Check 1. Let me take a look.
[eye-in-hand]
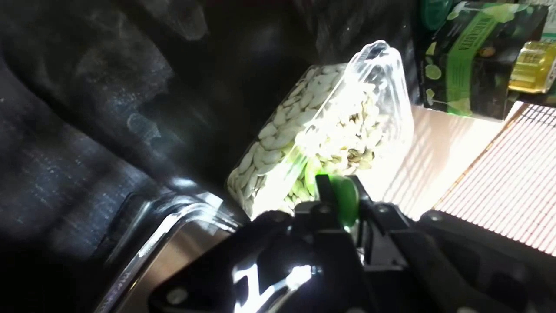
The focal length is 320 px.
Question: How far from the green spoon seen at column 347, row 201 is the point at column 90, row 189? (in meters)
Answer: 0.147 metres.

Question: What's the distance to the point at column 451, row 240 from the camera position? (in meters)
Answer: 0.111 metres.

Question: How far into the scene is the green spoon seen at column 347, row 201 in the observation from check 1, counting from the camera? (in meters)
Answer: 0.142 metres.

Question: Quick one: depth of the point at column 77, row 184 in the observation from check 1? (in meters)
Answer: 0.180 metres.

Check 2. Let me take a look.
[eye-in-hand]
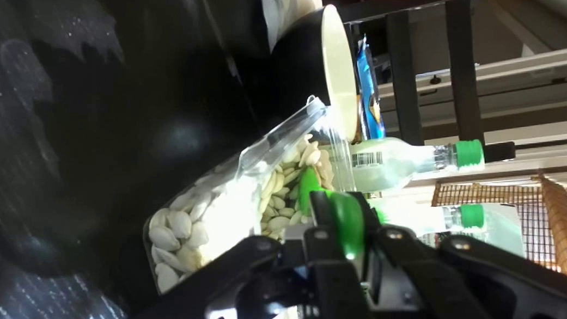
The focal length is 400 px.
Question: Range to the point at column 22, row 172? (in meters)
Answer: 0.136 metres.

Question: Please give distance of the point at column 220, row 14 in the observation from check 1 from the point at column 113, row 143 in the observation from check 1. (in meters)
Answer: 0.105 metres.

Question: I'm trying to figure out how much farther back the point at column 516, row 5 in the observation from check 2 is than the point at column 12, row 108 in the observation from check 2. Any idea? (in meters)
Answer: 4.274 metres.

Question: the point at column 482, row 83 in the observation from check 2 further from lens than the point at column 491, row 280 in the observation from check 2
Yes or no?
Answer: Yes.

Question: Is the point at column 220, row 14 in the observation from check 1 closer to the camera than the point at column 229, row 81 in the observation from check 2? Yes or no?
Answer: Yes.

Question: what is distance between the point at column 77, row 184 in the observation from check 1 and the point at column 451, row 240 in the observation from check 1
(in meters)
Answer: 0.187 metres.

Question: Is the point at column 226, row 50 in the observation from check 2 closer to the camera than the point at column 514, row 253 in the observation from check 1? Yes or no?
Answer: No.

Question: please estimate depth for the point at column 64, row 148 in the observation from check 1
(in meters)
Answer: 0.169 metres.

